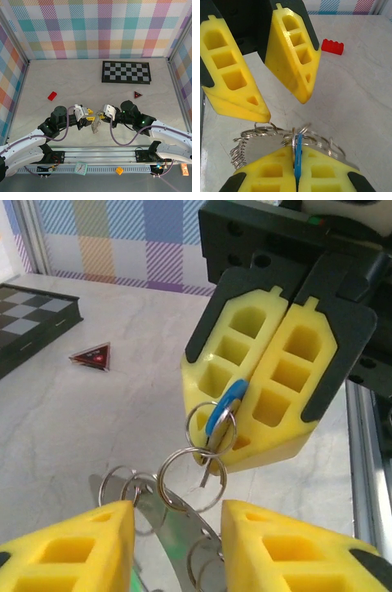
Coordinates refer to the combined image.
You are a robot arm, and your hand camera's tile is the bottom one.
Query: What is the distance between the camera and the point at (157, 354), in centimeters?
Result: ~48.7 cm
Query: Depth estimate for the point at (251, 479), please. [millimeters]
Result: ~319 mm
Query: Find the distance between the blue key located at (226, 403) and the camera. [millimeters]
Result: ~107 mm
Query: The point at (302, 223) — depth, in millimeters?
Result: ~118 mm
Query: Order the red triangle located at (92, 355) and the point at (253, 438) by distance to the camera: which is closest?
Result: the point at (253, 438)
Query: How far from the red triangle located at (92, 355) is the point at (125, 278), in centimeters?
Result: ~38.3 cm
